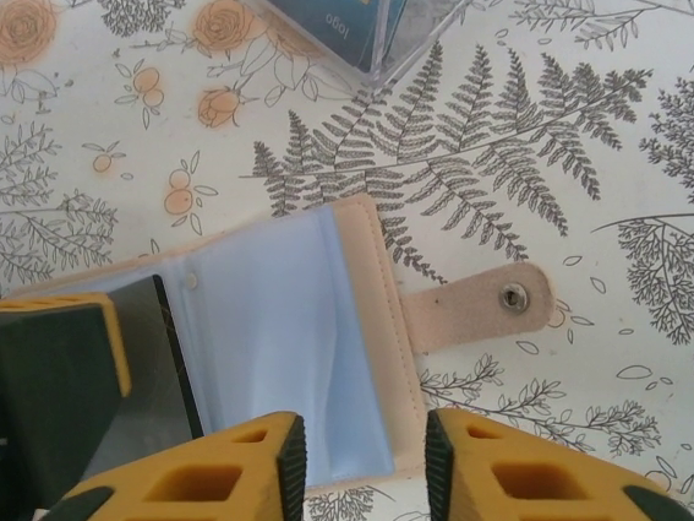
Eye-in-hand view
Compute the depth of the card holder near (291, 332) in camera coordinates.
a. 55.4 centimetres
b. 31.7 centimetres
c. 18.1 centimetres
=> c.
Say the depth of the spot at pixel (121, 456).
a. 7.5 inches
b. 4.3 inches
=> a.
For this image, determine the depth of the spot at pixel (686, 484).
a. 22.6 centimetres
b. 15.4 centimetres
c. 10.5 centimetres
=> b.
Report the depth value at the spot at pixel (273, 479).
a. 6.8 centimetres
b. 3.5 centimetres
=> a.
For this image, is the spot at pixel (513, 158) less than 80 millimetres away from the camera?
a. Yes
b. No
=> b.
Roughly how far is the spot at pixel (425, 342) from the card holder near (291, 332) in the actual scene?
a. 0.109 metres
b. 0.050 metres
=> b.
